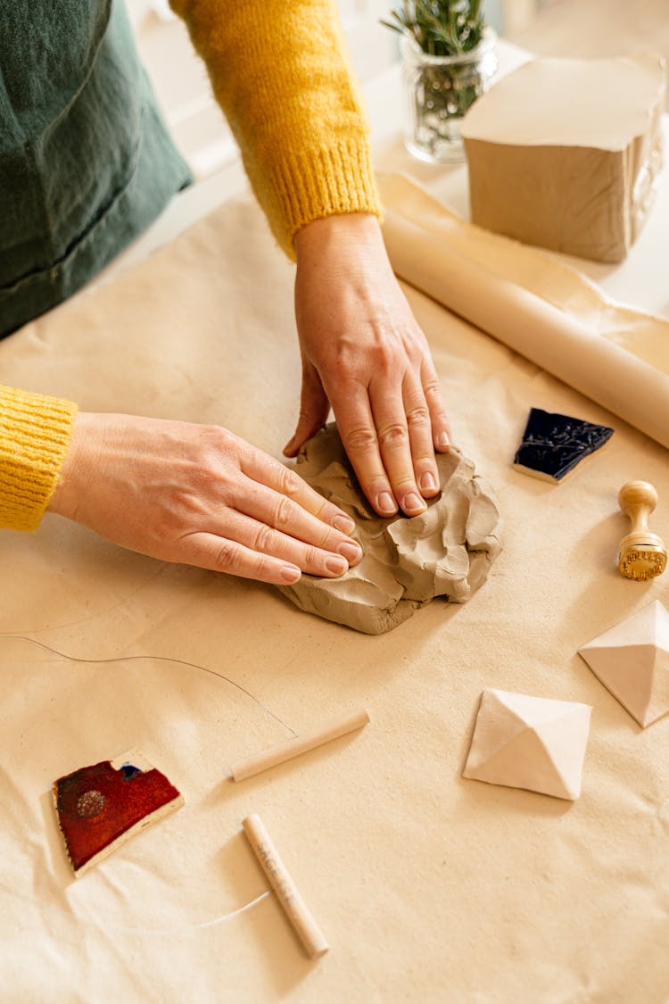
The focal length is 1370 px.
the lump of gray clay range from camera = 0.82 meters
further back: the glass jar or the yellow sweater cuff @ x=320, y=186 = the glass jar
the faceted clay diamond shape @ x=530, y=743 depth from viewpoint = 0.74 meters
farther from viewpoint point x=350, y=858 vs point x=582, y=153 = point x=582, y=153
